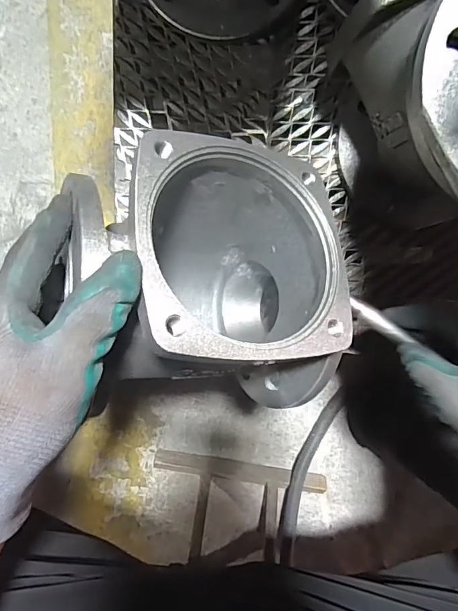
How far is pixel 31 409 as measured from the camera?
19.9cm

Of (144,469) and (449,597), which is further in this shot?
(144,469)

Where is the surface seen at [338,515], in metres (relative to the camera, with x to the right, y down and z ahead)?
(0.195, 0.377, 0.780)

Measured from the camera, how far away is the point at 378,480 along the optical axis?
76.8 centimetres

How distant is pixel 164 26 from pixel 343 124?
215mm

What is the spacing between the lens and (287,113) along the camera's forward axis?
1.516ft

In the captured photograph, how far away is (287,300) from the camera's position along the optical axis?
34.8cm

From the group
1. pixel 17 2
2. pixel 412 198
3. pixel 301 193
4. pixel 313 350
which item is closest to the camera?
pixel 313 350

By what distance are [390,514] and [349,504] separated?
7.0 cm

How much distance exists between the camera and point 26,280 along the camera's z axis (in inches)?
8.74

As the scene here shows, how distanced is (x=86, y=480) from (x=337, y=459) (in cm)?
44.9

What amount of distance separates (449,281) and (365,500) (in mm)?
458

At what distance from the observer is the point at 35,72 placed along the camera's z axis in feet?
2.089

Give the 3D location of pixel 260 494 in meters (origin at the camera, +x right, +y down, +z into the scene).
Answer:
(0.055, 0.337, 0.766)

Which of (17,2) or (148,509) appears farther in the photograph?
(148,509)

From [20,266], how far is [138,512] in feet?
2.231

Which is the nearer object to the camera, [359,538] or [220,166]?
[220,166]

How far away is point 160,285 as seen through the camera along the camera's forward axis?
9.30 inches

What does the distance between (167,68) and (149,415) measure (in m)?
0.534

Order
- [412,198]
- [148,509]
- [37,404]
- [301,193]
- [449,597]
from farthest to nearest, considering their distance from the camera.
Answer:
1. [148,509]
2. [412,198]
3. [449,597]
4. [301,193]
5. [37,404]

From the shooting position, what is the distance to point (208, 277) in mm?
423

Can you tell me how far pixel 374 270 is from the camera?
0.500 m

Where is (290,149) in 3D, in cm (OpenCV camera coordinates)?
(6.6, -17.2, 46.9)
